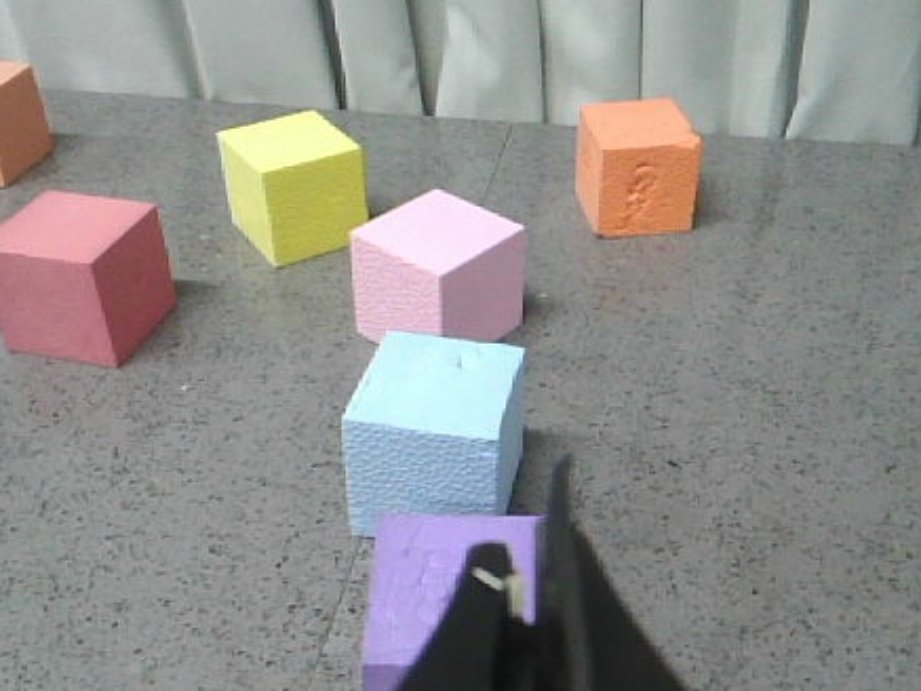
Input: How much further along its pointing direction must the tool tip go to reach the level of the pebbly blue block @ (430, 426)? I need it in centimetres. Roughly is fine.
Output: 25 centimeters.
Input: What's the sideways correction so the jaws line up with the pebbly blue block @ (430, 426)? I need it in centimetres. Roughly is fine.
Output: Left 3 centimeters.
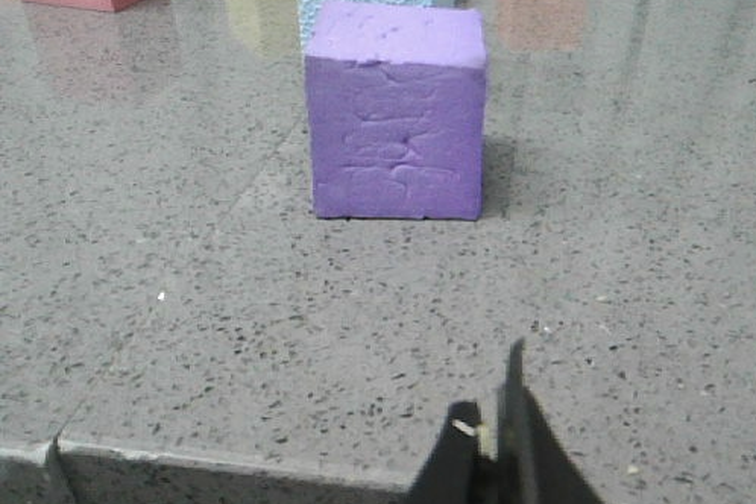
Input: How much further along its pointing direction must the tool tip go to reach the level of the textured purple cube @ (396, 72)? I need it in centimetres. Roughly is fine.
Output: 14 centimeters.
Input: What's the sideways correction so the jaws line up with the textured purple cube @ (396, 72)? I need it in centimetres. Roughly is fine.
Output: Left 3 centimeters.
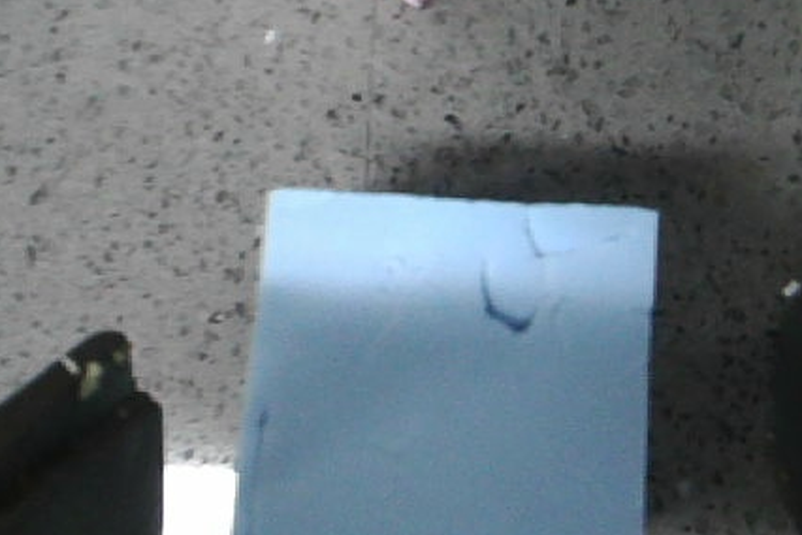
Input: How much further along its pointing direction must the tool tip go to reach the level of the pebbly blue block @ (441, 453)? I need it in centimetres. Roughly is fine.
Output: 1 centimeter.
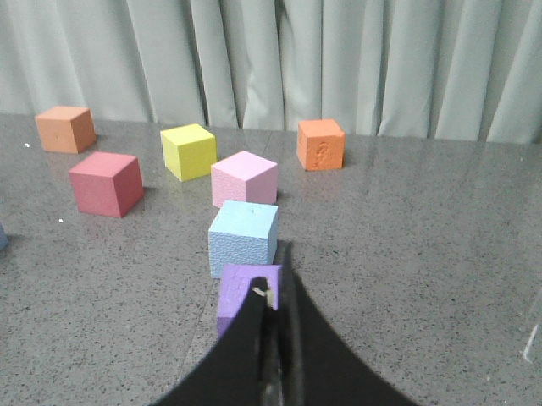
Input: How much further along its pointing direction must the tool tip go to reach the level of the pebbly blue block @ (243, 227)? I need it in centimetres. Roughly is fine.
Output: 28 centimeters.
